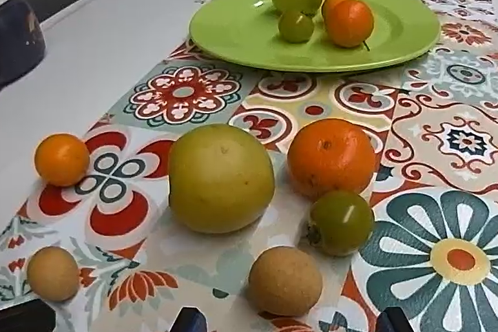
open gripper how much for the kiwi @ (286,284)? Answer in centimeters.

2.9 cm

Please compute the straight-line distance between the plate @ (236,28) and the kiwi @ (286,284). Answer in centimeters.

26.9 cm

